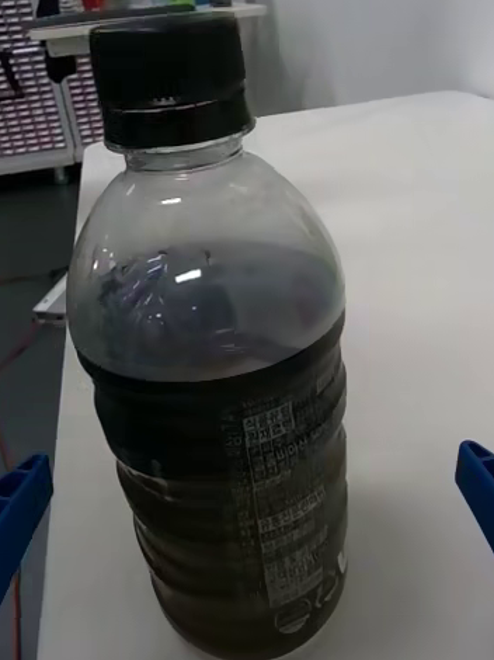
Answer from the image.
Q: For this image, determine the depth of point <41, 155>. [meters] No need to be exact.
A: 3.22m
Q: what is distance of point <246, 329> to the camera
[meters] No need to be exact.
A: 0.11m
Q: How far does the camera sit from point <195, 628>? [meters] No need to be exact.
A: 0.17m
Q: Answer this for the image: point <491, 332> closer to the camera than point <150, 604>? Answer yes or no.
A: No
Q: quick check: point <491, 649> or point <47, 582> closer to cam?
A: Point <491, 649>
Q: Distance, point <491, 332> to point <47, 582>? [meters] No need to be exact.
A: 0.26m
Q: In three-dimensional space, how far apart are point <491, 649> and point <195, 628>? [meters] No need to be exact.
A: 0.09m
